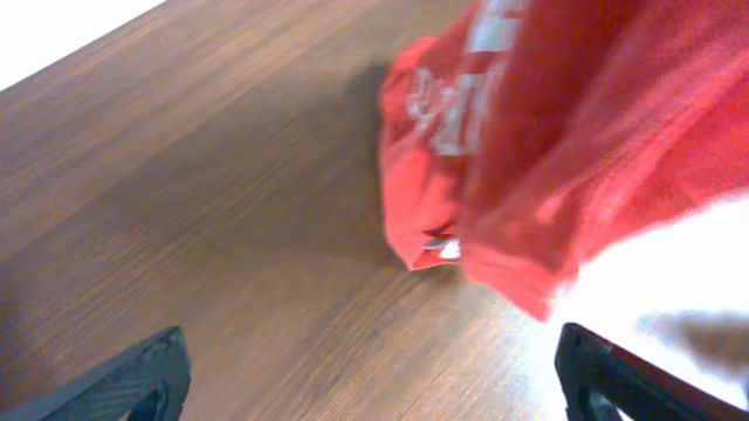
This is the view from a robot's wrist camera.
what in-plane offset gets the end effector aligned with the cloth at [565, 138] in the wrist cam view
6.3 cm to the right, 3.9 cm up.

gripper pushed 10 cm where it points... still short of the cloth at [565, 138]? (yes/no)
No.

